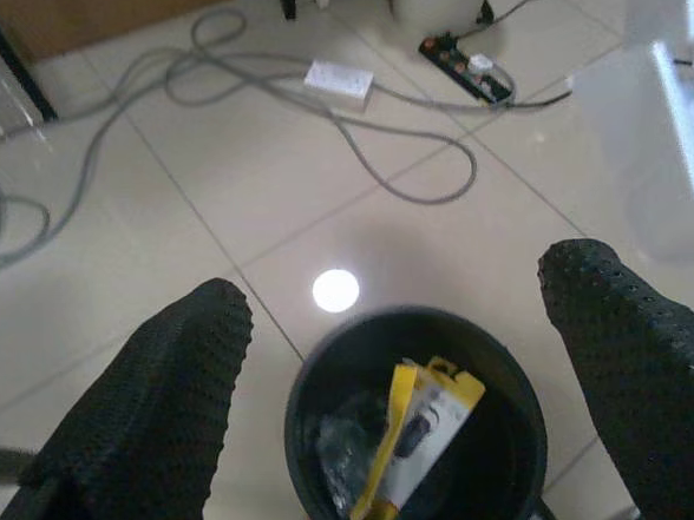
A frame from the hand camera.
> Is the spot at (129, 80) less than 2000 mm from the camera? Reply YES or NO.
YES
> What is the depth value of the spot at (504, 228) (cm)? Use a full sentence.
The depth of the spot at (504, 228) is 89.2 cm.
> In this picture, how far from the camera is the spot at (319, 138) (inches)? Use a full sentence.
The spot at (319, 138) sits 38.3 in from the camera.
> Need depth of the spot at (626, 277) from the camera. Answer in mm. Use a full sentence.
The estimated depth of the spot at (626, 277) from the camera is 79 mm.
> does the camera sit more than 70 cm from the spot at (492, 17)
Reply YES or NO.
YES
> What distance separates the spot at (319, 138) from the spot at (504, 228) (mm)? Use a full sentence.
A string stretched from the spot at (319, 138) to the spot at (504, 228) would measure 407 mm.
